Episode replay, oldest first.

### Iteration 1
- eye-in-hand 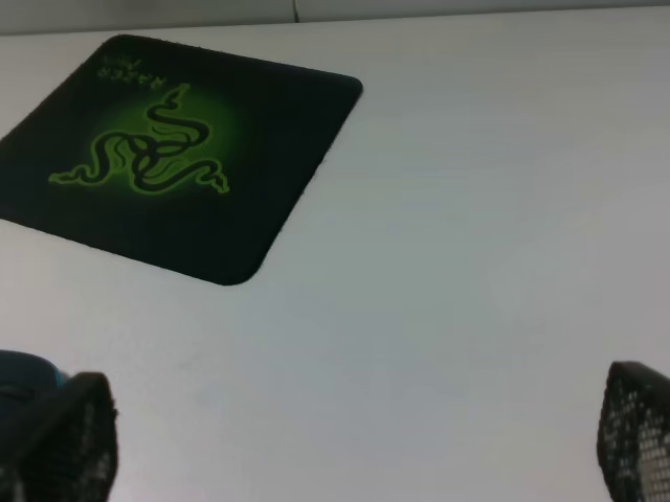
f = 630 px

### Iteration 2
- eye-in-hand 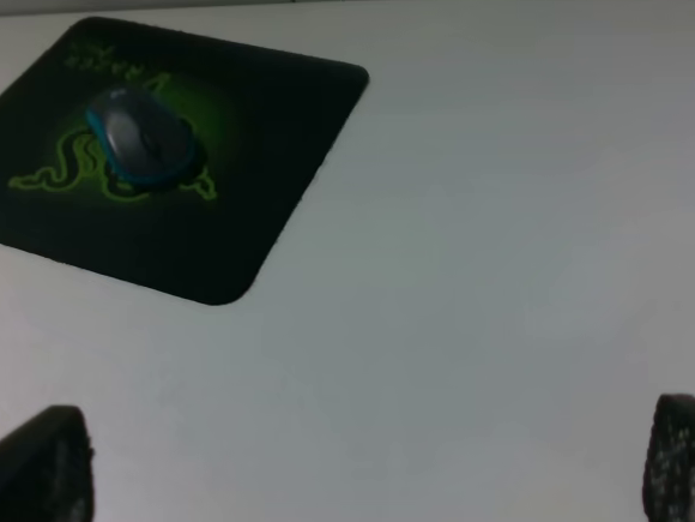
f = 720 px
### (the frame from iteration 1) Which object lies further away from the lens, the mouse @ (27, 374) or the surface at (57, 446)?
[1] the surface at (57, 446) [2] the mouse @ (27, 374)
2

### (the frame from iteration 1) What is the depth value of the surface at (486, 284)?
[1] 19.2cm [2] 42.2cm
2

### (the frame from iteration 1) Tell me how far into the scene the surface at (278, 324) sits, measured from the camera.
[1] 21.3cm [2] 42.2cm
2

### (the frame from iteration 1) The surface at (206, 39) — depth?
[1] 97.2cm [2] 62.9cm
2

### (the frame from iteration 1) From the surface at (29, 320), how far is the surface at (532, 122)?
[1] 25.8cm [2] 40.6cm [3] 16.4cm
2

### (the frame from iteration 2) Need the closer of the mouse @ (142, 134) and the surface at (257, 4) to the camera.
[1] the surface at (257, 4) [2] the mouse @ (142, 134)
2

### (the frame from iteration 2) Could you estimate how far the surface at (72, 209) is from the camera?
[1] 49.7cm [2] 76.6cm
1

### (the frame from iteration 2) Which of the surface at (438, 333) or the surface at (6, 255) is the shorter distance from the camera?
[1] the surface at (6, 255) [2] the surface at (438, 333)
2

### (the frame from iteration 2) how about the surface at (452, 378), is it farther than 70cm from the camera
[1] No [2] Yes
1

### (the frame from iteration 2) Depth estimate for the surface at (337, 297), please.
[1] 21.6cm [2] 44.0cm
2

